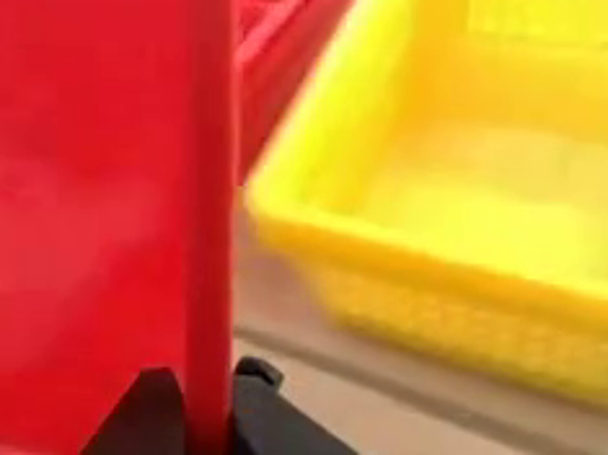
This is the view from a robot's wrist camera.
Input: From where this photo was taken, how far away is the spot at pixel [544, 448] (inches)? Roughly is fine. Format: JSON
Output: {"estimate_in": 10}
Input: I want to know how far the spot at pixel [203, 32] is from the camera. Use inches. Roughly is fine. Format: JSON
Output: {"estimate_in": 3}
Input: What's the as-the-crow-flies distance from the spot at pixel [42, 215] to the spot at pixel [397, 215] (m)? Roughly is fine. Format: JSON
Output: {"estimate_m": 0.18}
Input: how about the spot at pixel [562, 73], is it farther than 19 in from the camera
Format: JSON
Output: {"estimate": false}
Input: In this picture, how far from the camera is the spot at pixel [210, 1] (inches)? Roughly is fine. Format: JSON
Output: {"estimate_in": 3}
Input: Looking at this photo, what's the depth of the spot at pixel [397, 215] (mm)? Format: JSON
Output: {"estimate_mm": 317}
